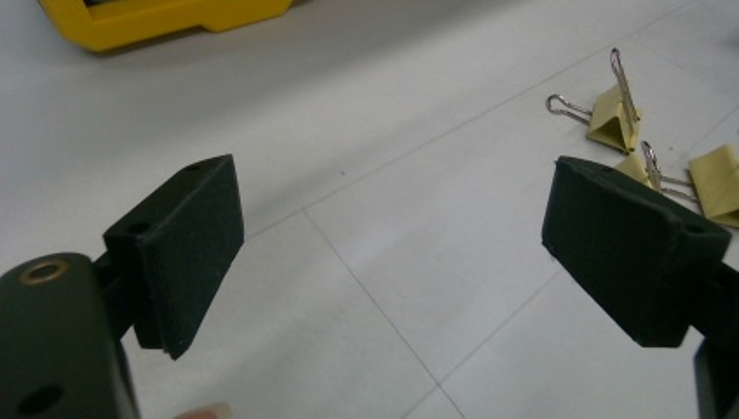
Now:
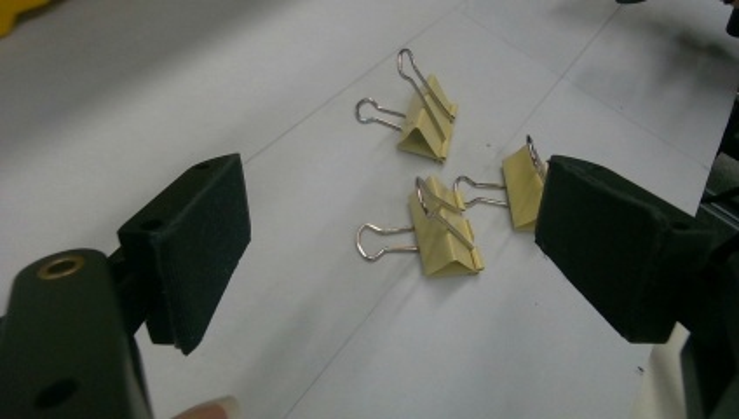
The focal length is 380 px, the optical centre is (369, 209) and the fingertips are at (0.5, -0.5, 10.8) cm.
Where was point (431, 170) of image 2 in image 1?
[618, 159]
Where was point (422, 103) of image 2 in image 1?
[621, 98]
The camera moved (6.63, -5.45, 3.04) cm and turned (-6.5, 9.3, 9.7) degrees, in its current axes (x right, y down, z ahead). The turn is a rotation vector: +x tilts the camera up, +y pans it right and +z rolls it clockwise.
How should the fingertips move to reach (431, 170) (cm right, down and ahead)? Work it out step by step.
Match in image 1: (618, 159)
Lens distortion: small
Without the rotation = (618, 159) rotated by (6.5, -9.3, -9.7) degrees = (529, 86)
Parallax in x = 529 - 431 = 98 px
Pixels from centre = 529 - 369 = 160 px
Depth = (focal length · move right - pixels from centre · move ahead) / parallax = (380 · 6.63 - 160 · 3.04) / 98 = (2519.4 - 486.4) / 98 = 2033 / 98 = 20.7 cm
Right of the camera = (x - centre x) · depth / focal length = (431 - 369) · 20.7 / 380 = 3.4 cm
Down from the camera = (y - centre y) · depth / focal length = (170 - 209) · 20.7 / 380 = -2.1 cm
Offset = (right, down, depth) - fingertips = (3.4, -2.1, 20.7) - (0.5, -0.5, 10.8) = (2.9, -1.6, 9.9) cm
Between the fingers? no
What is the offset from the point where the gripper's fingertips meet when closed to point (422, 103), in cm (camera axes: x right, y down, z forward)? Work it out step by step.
Match in image 1: (621, 98)
Lens distortion: small
Without the rotation = (621, 98) rotated by (6.5, -9.3, -9.7) degrees = (525, 26)
Parallax in x = 525 - 422 = 103 px
Pixels from centre = 525 - 369 = 156 px
Depth = (focal length · move right - pixels from centre · move ahead) / parallax = (380 · 6.63 - 156 · 3.04) / 103 = (2519.4 - 474.24) / 103 = 2045.16 / 103 = 19.9 cm
Right of the camera = (x - centre x) · depth / focal length = (422 - 369) · 19.9 / 380 = 2.8 cm
Down from the camera = (y - centre y) · depth / focal length = (103 - 209) · 19.9 / 380 = -5.6 cm
Offset = (right, down, depth) - fingertips = (2.8, -5.6, 19.9) - (0.5, -0.5, 10.8) = (2.3, -5.1, 9.1) cm
Between the fingers? no
